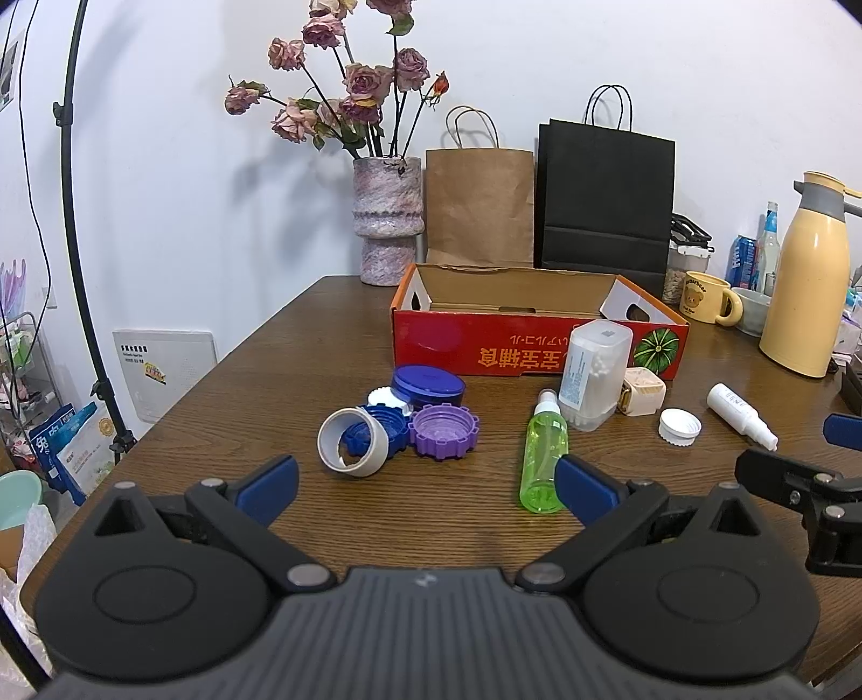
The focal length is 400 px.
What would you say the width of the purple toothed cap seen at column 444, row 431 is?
about 5.2 centimeters
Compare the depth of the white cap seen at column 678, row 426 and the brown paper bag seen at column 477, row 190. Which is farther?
the brown paper bag
